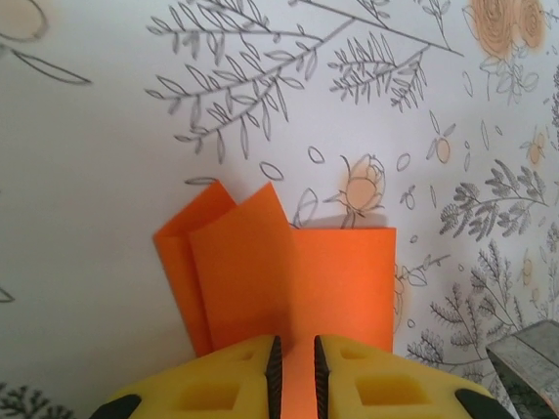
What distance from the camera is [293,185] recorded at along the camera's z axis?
0.100m

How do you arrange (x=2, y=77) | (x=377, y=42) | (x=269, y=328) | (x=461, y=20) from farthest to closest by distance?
(x=461, y=20) > (x=377, y=42) > (x=269, y=328) > (x=2, y=77)

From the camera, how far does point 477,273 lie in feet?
0.528

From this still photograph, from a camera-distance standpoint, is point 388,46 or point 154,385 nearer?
point 154,385

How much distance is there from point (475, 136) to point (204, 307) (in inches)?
5.27

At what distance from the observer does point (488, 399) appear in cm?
5.9

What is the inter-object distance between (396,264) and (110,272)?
89 mm

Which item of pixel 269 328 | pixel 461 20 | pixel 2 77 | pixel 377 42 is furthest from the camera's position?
pixel 461 20

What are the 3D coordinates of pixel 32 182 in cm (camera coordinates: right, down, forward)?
(-4.3, -0.5, 6.6)

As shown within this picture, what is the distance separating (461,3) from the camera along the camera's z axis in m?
0.149

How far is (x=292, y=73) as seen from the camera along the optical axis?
0.099 metres

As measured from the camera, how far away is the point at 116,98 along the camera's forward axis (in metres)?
0.074

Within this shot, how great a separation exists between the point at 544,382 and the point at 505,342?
2.3 centimetres

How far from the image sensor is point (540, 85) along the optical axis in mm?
198

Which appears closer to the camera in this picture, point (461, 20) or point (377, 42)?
point (377, 42)

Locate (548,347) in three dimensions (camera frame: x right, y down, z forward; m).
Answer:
(0.076, 0.039, 0.104)

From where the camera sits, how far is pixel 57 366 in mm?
69

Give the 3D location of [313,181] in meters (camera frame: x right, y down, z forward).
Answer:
(0.009, -0.008, 0.104)

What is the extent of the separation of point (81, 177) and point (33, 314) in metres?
0.025

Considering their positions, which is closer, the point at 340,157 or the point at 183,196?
the point at 183,196

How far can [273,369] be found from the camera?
76 mm

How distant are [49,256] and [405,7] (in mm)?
128

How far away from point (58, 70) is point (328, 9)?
0.073m
